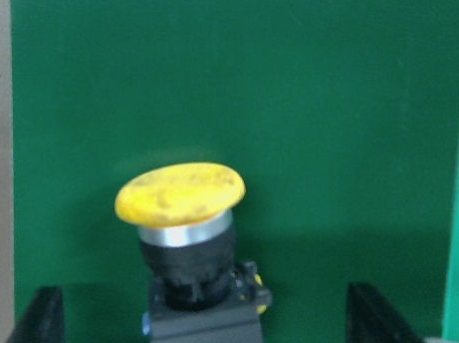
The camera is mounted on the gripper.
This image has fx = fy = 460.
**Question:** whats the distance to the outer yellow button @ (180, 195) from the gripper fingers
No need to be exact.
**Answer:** 2 in

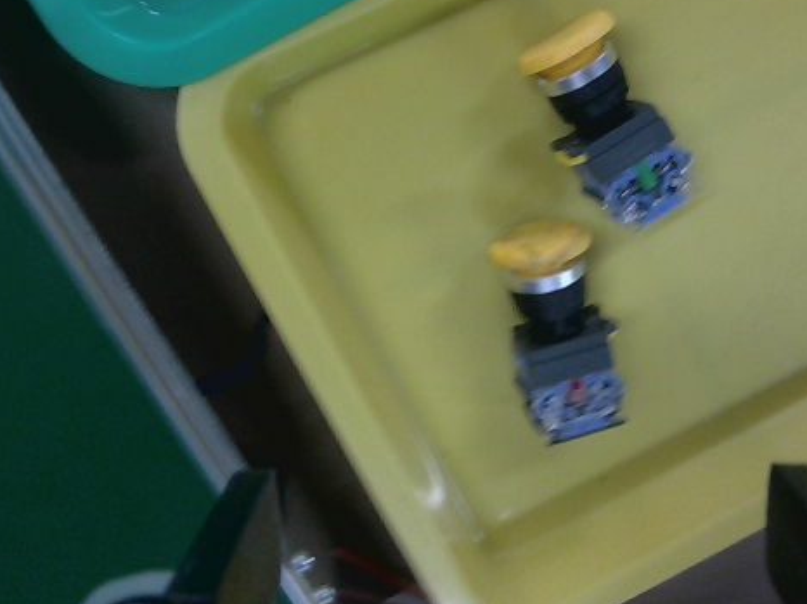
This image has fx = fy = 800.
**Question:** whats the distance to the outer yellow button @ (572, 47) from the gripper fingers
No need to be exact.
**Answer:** 6 in

